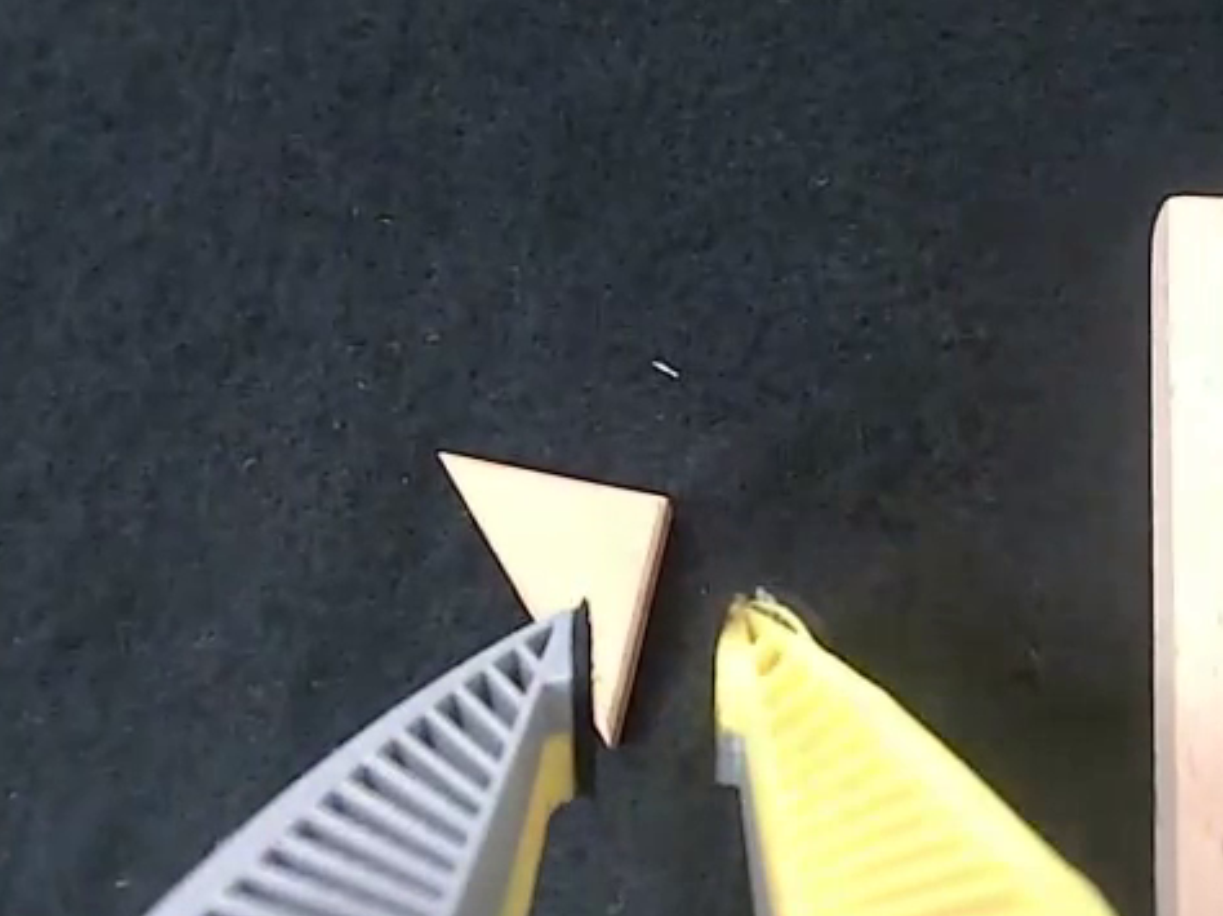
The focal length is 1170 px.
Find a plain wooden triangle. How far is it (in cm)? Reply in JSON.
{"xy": [566, 540], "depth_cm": 16.4}
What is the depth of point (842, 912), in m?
0.093
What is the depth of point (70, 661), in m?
0.176
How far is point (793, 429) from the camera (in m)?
0.171
